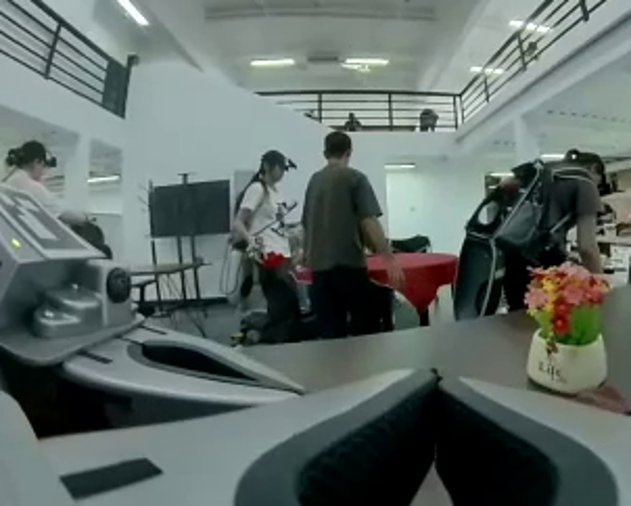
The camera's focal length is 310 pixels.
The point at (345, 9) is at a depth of 572.9 cm.
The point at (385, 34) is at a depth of 635.8 cm.
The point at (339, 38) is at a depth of 677.2 cm.
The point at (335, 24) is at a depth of 627.3 cm.
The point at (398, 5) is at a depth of 533.2 cm.
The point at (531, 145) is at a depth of 314.8 cm.
